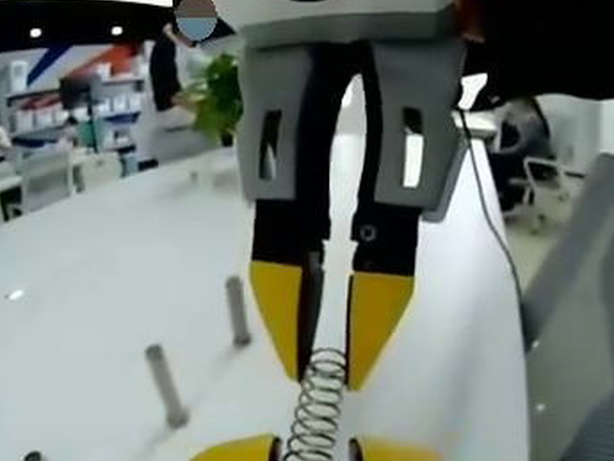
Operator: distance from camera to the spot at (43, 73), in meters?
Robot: 3.875 m.
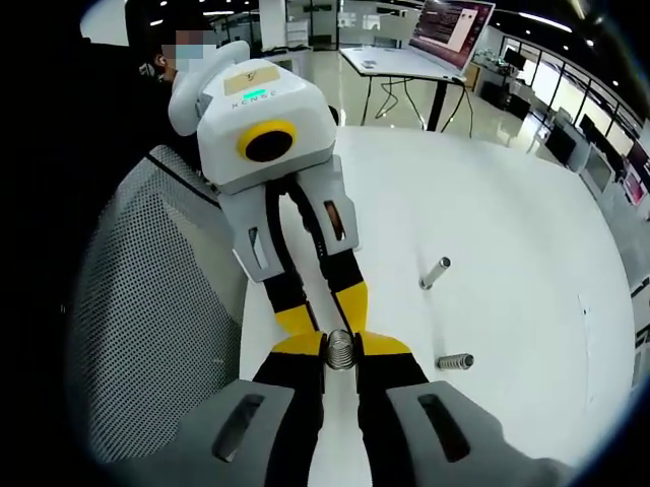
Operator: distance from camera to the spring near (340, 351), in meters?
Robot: 0.105 m.
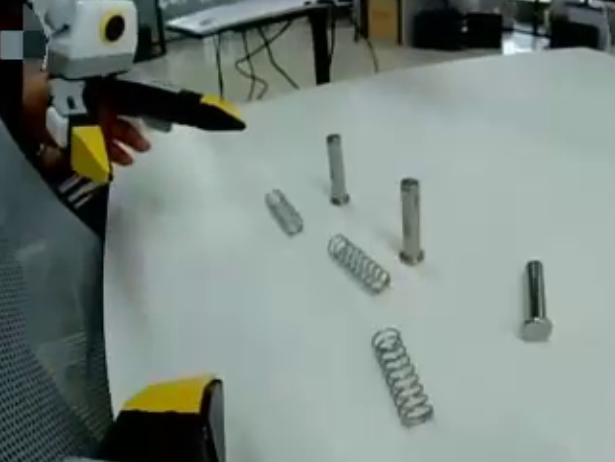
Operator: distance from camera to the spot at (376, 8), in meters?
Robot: 4.314 m.
